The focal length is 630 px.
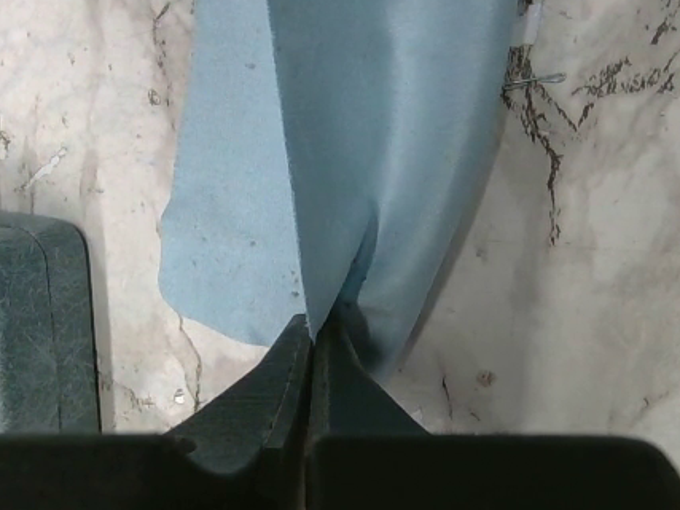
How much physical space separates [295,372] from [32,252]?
0.290 feet

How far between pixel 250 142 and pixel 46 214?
7.0 cm

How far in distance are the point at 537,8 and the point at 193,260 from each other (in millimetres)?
101

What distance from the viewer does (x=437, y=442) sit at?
3.4 centimetres

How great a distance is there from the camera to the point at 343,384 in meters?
0.100

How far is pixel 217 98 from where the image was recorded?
15.1 cm

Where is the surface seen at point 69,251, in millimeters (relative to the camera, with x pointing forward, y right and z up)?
(169, -73, 1)

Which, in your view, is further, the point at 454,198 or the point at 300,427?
the point at 454,198

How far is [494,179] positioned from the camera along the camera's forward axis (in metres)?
0.133

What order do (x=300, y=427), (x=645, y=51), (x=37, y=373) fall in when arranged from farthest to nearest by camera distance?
(x=37, y=373), (x=645, y=51), (x=300, y=427)

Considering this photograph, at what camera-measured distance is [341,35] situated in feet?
0.421

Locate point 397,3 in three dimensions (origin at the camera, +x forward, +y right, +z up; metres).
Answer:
(0.127, 0.012, 0.051)

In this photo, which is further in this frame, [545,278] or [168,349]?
[168,349]

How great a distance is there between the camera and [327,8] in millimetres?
127

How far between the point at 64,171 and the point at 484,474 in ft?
0.550

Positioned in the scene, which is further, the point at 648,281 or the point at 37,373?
the point at 37,373

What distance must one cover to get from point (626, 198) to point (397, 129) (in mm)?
49

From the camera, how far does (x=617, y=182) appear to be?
124 millimetres

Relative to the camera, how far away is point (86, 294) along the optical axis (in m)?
0.176

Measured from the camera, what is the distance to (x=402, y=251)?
0.134m

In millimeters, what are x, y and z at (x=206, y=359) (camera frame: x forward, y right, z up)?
(170, -36, -28)

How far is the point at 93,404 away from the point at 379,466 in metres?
0.172

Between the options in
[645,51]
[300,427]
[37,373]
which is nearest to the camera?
[300,427]
